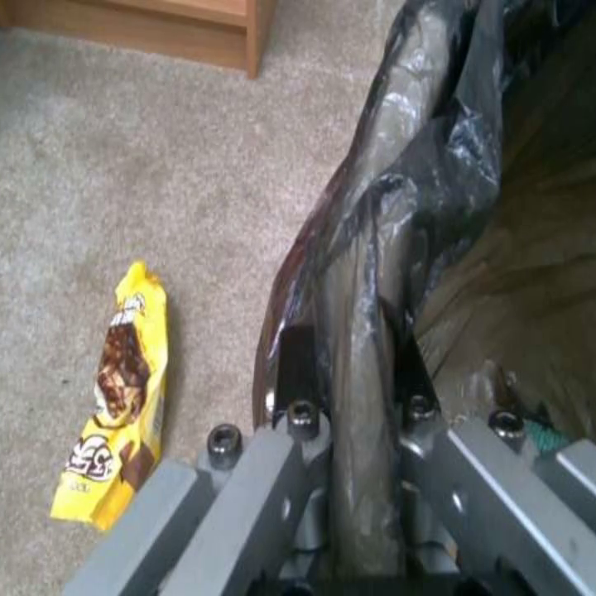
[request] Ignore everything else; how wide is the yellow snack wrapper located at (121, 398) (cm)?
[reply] 5.6 cm.
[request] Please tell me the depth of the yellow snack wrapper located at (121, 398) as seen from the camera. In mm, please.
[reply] 327 mm.
